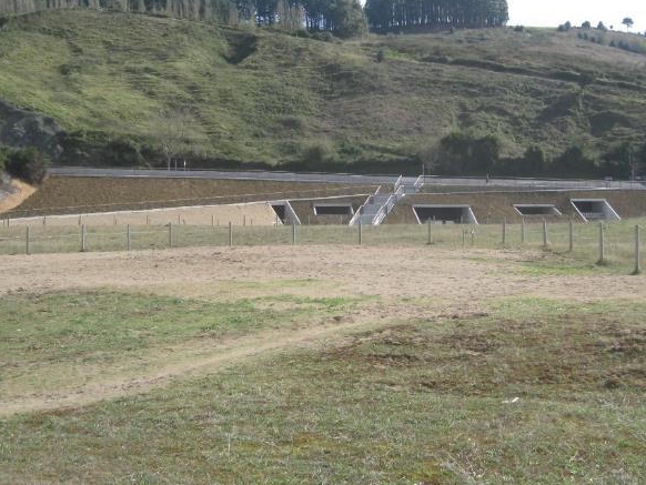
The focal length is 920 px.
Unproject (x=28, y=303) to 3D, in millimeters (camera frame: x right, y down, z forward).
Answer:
(-6380, 1314, 20382)

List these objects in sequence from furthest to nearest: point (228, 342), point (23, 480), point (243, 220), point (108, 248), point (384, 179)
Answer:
point (384, 179)
point (243, 220)
point (108, 248)
point (228, 342)
point (23, 480)

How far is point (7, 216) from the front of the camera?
54071 millimetres

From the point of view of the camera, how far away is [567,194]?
6701cm

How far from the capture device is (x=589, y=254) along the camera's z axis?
2884 centimetres

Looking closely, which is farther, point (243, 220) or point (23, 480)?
point (243, 220)

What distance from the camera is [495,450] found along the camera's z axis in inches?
323

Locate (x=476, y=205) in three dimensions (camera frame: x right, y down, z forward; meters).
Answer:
(10.67, -2.54, 63.21)

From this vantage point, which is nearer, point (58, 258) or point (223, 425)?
point (223, 425)

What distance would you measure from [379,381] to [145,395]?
2.88 m

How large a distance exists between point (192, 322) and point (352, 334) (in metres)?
4.10

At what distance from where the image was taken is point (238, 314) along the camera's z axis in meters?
18.5

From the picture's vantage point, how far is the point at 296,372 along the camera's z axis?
12337mm

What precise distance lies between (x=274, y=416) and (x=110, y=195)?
5768 cm

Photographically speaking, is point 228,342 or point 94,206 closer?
point 228,342

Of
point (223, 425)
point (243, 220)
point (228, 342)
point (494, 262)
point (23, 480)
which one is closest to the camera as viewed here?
point (23, 480)

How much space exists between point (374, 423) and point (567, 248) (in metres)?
23.5

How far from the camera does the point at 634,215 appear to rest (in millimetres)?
65399

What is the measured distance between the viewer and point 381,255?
99.5 ft

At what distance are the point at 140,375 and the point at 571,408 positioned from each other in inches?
253

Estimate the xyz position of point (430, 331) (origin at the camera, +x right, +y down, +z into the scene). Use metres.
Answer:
(1.70, 1.41, 14.57)

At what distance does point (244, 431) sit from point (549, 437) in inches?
118

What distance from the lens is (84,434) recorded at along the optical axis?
31.6 ft
